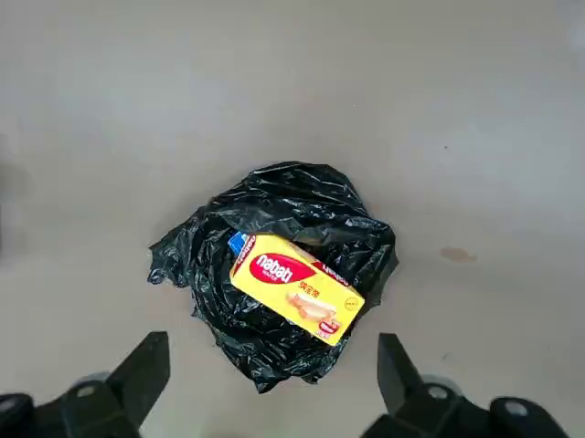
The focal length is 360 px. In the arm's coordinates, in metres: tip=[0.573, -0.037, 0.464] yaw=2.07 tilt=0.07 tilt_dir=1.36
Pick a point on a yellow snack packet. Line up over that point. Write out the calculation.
Yellow snack packet: at (297, 286)
Spot straight below the gripper: (280, 222)
Gap right in the picture ≈ 0.026 m
Gap up in the picture ≈ -0.112 m
Picture right, in the arm's axes = (cos(yaw), sin(yaw)) = (cos(2.07), sin(2.07)) = (-0.479, 0.878)
Picture up, in the arm's axes = (-sin(yaw), cos(yaw)) = (-0.878, -0.479)
Move = gap right * picture right + gap up * picture up = 0.026 * (-0.479, 0.878) + (-0.112) * (-0.878, -0.479) = (0.086, 0.076) m
Goal = tip + move = (0.573, -0.037) + (0.086, 0.076) = (0.659, 0.039) m
Length of the move = sqrt(0.086^2 + 0.076^2) = 0.115 m
Lined up before the move (within 0.02 m)? 0.115 >= 0.02, so no
